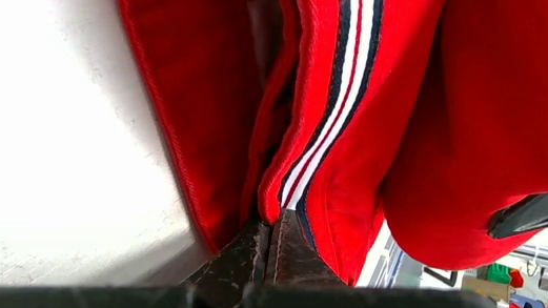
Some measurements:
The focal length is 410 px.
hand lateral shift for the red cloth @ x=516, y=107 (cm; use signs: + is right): 7.5
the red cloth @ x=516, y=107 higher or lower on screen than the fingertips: higher
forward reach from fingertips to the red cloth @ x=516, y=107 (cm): 1.5
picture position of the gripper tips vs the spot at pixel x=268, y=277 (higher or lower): higher
